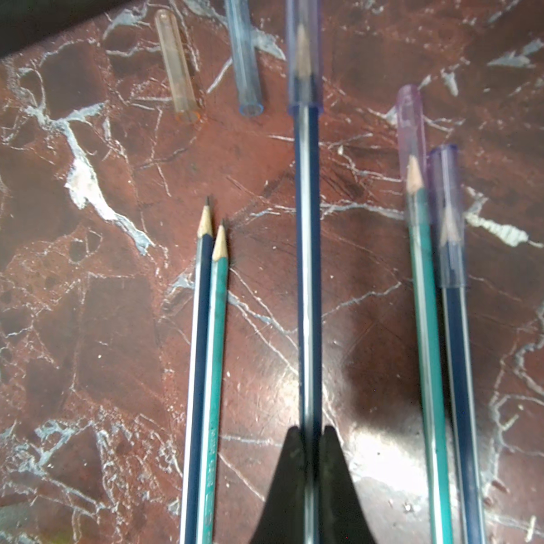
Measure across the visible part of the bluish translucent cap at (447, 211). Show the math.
Real span ≈ 4.6 cm
Edge pixels: (439, 146), (456, 286)
Apparent span = sqrt((456 - 439)^2 + (286 - 146)^2) = 141 px
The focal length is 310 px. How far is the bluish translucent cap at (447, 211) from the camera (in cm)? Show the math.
Distance from the camera = focal length * real span / apparent span = 310 * 4.6 / 141 = 10.1 cm
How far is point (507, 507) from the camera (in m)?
0.111
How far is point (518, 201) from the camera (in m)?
0.108
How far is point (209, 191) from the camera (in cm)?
14.2
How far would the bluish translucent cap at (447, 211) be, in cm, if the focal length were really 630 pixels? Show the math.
Distance from the camera = focal length * real span / apparent span = 630 * 4.6 / 141 = 20.6 cm
